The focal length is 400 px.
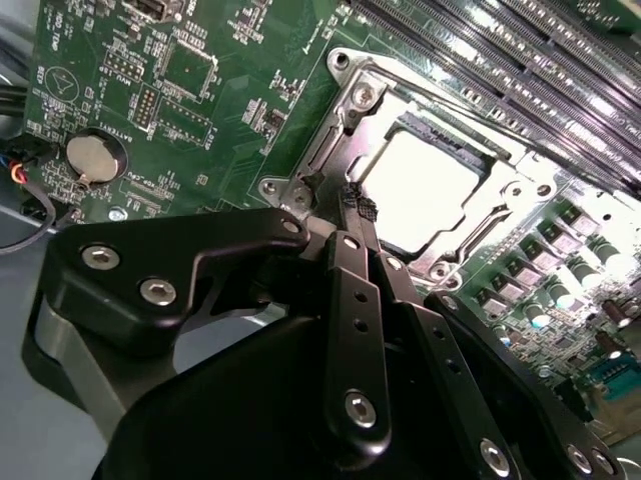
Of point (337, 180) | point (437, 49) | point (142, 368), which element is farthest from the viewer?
point (337, 180)

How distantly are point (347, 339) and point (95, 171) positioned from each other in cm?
13.2

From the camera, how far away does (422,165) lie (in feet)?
0.480

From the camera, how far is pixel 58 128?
15.4 cm

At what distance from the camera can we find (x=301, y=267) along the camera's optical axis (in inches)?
4.32

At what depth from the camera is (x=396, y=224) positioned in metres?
0.161

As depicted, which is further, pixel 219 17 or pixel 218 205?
pixel 218 205

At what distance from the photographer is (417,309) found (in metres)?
0.099

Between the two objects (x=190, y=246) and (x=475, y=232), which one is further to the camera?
(x=475, y=232)

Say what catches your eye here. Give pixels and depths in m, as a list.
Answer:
- cpu [421,184]: 0.150 m

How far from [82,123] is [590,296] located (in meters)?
0.234

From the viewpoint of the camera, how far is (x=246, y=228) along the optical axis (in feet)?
0.331

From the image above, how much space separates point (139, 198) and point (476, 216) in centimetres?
14.0

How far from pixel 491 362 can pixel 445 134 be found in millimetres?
83

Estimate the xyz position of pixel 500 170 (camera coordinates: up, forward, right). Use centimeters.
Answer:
(2.5, 14.7, 6.7)

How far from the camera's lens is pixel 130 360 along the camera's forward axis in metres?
0.068

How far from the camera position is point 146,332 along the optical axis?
0.217ft

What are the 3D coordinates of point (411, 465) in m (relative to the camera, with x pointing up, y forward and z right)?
(-0.038, 0.066, 0.015)
